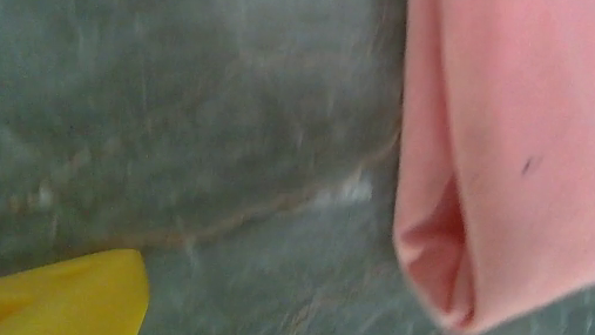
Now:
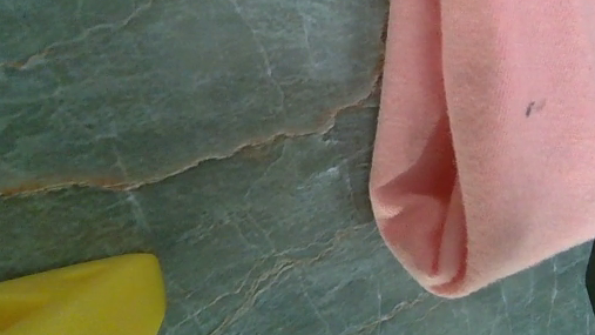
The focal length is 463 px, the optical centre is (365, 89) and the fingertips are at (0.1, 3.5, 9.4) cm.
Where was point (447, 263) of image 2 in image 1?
[459, 304]
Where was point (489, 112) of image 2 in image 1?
[492, 170]
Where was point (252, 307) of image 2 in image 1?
out of view
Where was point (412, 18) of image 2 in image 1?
[424, 84]
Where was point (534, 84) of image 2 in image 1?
[531, 142]
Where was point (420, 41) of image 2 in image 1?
[432, 103]
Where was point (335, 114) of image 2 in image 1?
[360, 167]
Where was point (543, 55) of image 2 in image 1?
[538, 116]
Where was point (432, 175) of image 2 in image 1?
[448, 221]
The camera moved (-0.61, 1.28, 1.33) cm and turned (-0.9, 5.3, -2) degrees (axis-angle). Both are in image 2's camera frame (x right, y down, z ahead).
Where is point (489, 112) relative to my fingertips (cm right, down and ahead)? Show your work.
Same point in image 1: (492, 170)
Lens distortion: small
Corrected for the turn = (492, 170) rotated by (0.9, -5.3, 2) degrees = (444, 164)
Disparity in y = 164 - 112 = 52 px
Pixels from centre = 164 - 89 = 75 px
Depth = (focal length * move down - pixels from centre * move ahead) / disparity = (463 * 1.28 - 75 * 1.33) / 52 = (592.64 - 99.75) / 52 = 492.89 / 52 = 9.5 cm
Right of the camera = (x - centre x) * depth / focal length = (489 - 365) * 9.5 / 463 = 2.5 cm
Down from the camera = (y - centre y) * depth / focal length = (112 - 89) * 9.5 / 463 = 0.5 cm
From the fingertips = (right, down, depth) - fingertips = (2.5, 0.5, 9.5) - (0.1, 3.5, 9.4) = (2.4, -3.0, 0.1) cm
Between the fingers? no
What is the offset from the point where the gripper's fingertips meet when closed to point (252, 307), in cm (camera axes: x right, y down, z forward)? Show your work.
Same point in image 1: out of view, so can't triangulate
Depth: about 10.5 cm
Right of the camera = (x - centre x) * depth / focal length = (252 - 365) * 10.5 / 463 = -2.6 cm
Down from the camera = (y - centre y) * depth / focal length = (307 - 89) * 10.5 / 463 = 4.9 cm
From the fingertips = (right, down, depth) - fingertips = (-2.6, 4.9, 10.5) - (0.1, 3.5, 9.4) = (-2.7, 1.4, 1.1) cm
Between the fingers? maybe
